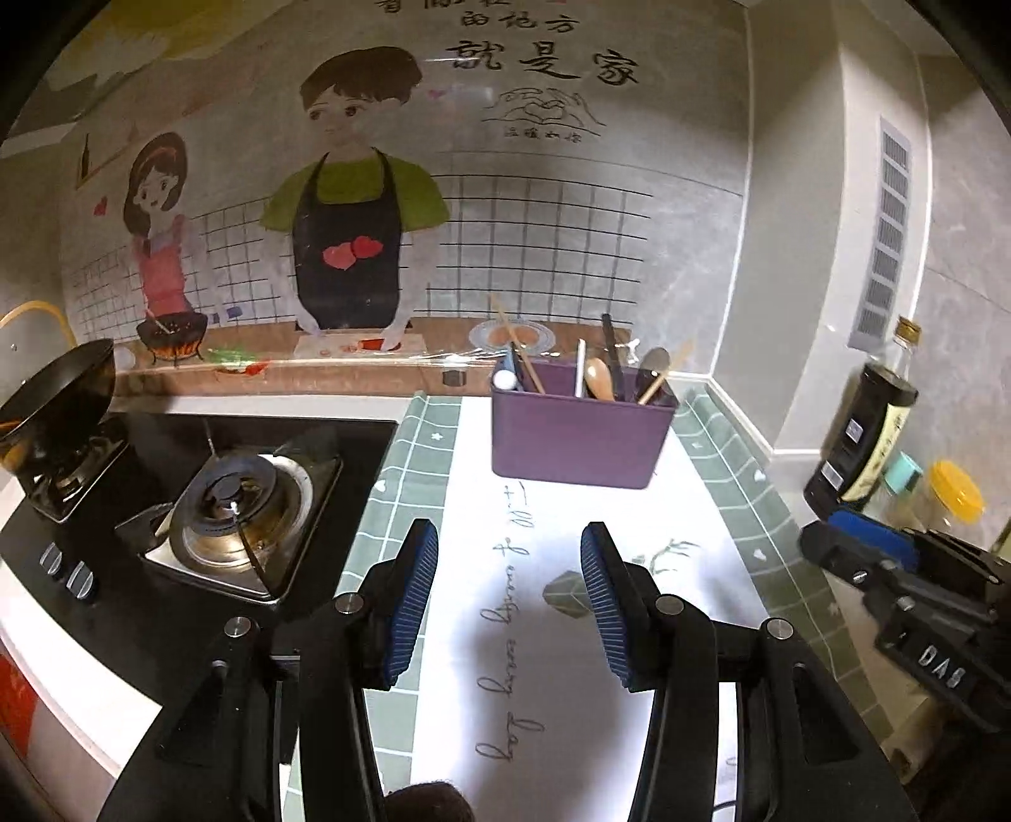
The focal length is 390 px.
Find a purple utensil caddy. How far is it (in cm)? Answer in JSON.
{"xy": [556, 435], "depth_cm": 38.4}
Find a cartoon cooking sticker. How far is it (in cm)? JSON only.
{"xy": [349, 207], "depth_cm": 41.9}
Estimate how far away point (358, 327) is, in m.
0.514
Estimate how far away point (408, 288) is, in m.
0.486
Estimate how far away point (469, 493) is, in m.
0.398
